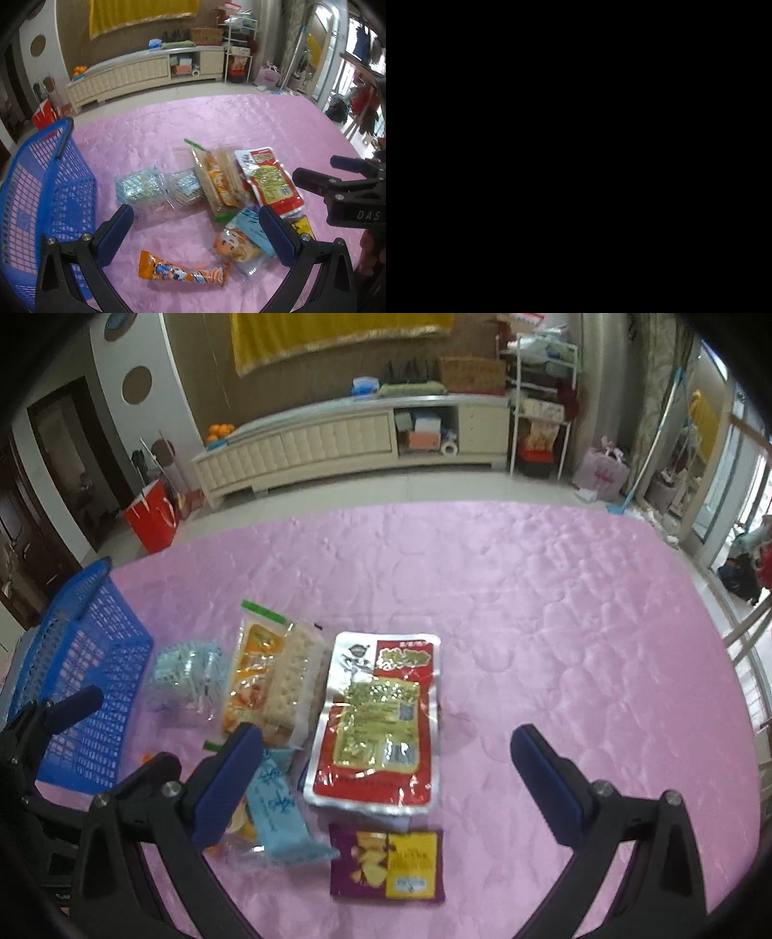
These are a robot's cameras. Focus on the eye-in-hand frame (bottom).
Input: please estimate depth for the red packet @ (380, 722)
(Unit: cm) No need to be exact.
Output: around 18cm
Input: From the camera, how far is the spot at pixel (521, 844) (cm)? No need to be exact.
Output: around 14cm
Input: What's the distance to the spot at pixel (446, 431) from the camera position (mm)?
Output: around 1184mm
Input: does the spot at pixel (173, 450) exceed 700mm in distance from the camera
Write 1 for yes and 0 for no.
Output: 1
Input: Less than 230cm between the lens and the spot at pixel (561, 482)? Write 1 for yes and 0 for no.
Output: 1
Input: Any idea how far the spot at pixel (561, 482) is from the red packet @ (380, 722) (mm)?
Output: around 1670mm
